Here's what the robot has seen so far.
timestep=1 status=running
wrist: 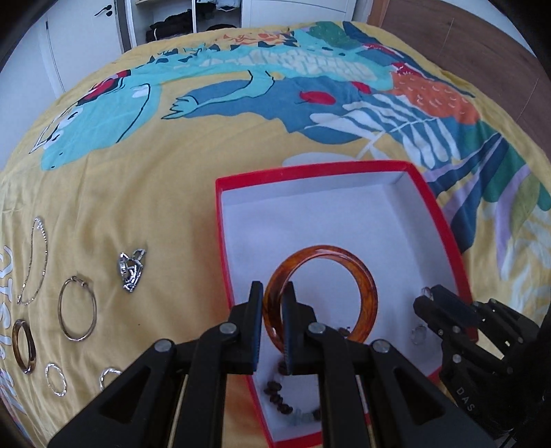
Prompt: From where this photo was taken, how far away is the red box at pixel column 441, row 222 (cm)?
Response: 16.0 cm

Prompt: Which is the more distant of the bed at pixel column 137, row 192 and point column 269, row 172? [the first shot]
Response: the bed at pixel column 137, row 192

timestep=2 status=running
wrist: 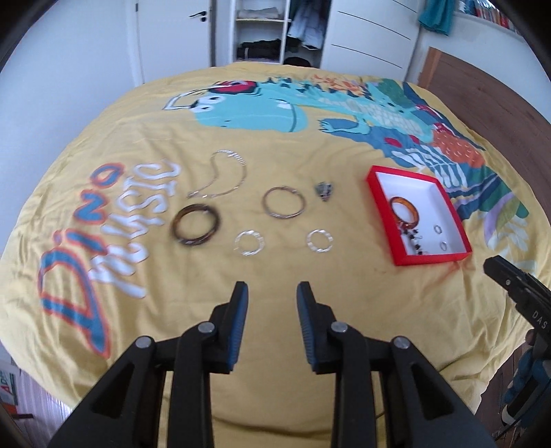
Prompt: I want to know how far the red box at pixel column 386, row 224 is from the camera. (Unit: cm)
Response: 32.8 cm

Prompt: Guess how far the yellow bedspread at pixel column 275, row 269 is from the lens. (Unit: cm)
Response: 27.9 cm

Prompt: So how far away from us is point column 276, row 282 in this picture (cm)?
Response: 26.8 cm

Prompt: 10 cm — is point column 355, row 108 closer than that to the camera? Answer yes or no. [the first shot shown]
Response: no

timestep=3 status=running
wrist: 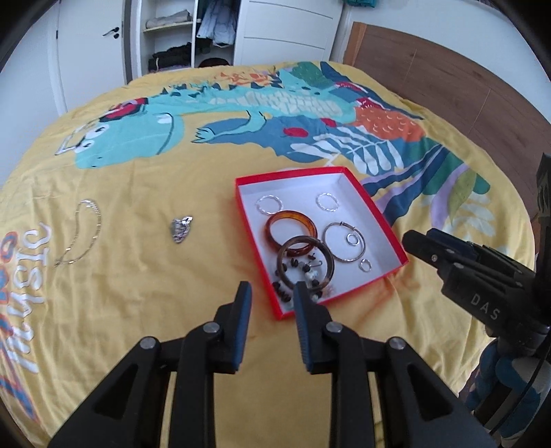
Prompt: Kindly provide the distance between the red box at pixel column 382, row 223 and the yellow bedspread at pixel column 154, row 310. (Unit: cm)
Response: 34.3 cm

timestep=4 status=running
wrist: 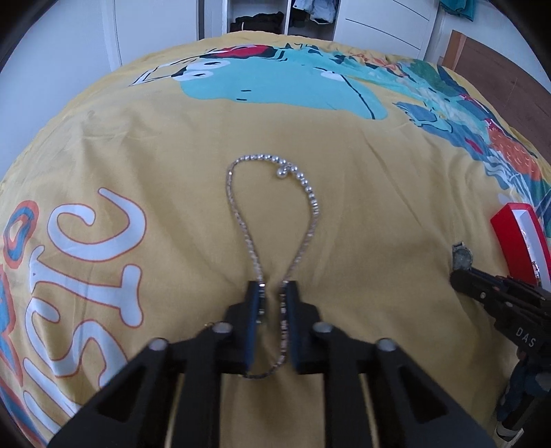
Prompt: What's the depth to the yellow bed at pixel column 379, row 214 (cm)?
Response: 14.2 cm

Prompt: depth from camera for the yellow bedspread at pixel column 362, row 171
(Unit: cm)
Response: 16.1 cm

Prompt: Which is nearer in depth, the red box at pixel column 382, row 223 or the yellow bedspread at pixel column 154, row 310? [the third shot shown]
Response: the yellow bedspread

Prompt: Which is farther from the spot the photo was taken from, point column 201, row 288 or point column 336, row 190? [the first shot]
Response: point column 336, row 190

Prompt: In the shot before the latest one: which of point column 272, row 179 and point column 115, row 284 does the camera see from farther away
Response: point column 272, row 179

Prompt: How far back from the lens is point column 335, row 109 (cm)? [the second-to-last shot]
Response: 62.0 cm

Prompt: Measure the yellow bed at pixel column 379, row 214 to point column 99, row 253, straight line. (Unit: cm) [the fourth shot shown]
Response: 19.7 cm

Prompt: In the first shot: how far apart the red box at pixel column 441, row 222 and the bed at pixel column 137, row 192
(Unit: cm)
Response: 31.5 cm

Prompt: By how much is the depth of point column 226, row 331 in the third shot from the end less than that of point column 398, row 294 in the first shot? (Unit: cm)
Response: 8.7 cm

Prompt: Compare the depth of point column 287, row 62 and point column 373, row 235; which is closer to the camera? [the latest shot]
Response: point column 373, row 235

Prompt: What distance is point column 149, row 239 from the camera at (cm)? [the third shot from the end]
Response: 27.7 cm

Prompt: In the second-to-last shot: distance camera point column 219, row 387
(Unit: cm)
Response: 17.2 cm

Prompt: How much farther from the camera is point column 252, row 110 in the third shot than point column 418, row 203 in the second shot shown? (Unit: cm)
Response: 13.2 cm

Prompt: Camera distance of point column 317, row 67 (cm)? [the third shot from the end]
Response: 126.6 cm

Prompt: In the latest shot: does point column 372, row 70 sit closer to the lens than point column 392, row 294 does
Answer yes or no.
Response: no

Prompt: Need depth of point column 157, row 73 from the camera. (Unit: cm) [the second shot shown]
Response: 145.1 cm

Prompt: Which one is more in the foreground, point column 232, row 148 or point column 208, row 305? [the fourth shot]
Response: point column 208, row 305

